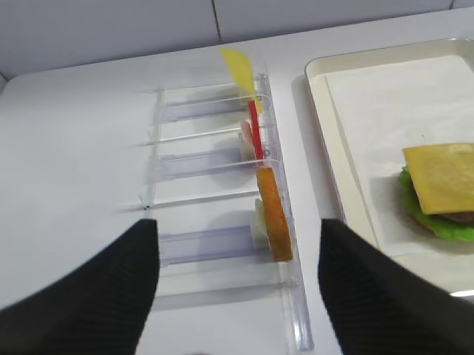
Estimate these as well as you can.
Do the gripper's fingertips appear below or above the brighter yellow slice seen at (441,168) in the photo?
below
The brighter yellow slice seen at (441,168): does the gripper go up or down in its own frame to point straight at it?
down
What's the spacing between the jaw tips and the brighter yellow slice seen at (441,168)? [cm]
33.4
